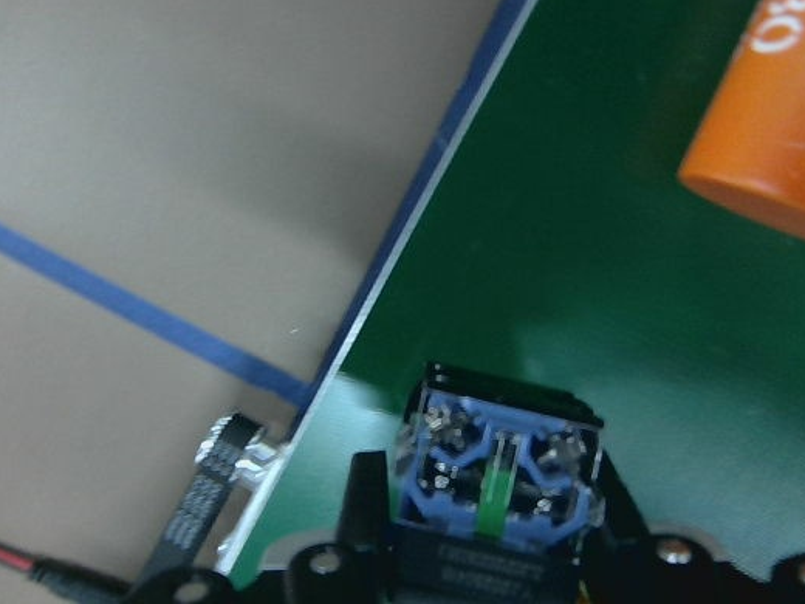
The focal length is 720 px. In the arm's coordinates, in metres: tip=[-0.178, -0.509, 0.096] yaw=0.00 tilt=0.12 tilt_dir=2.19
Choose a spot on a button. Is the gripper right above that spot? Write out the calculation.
Button: at (497, 473)
Going straight down, the gripper lands at: (476, 492)
Offset right in the image ≈ 0.004 m
Offset up in the image ≈ 0.012 m
Image right, in the arm's axes = (cos(yaw), sin(yaw)) = (cos(0.00), sin(0.00)) = (1.000, 0.000)
Image up, in the arm's axes = (-sin(yaw), cos(yaw)) = (0.000, 1.000)
Move = offset right × image right + offset up × image up = 0.004 × (1.000, 0.000) + 0.012 × (0.000, 1.000) = (0.004, 0.012) m
Target = tip + move = (-0.178, -0.509) + (0.004, 0.012) = (-0.174, -0.497) m
Distance to move = √(0.004² + 0.012²) = 0.013 m
Lined up (within 0.02 m)? 0.013 < 0.02, so yes
